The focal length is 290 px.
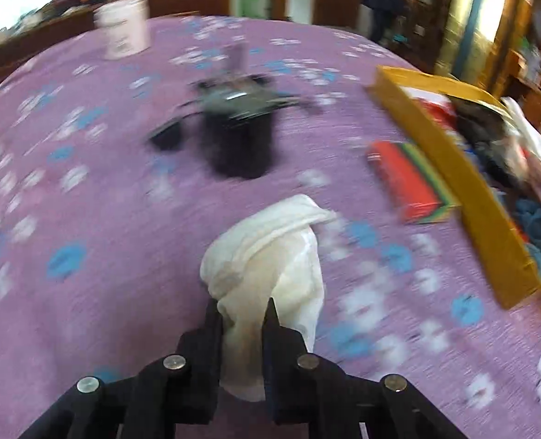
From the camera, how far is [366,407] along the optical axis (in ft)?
0.203

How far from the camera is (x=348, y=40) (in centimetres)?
55.4

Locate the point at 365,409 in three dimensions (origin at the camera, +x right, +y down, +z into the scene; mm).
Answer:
(28, 51, 62)

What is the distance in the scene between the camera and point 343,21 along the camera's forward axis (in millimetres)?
3944

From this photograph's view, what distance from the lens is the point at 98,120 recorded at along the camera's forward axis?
248 mm

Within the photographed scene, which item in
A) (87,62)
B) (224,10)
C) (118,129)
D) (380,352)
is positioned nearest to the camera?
(380,352)

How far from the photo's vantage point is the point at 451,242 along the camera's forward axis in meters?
0.181

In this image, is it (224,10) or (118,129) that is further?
(224,10)

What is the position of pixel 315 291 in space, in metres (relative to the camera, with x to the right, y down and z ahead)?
(0.019, 0.030, 0.116)

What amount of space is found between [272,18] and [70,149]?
4.180 feet

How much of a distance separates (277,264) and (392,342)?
80 millimetres

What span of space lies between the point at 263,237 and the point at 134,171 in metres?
0.134

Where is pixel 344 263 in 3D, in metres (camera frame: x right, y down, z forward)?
(0.044, 0.025, 0.161)

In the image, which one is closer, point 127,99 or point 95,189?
point 95,189

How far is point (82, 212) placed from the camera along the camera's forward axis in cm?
16.8

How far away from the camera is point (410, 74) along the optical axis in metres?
0.315

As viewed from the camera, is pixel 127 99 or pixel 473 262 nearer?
pixel 473 262

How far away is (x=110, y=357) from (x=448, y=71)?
2.454 meters

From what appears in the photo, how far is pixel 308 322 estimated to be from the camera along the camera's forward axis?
0.365 ft

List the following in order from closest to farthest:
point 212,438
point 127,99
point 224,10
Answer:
point 212,438, point 127,99, point 224,10

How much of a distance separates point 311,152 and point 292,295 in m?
0.149

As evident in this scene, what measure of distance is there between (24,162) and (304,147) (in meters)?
0.265

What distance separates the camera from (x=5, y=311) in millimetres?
111
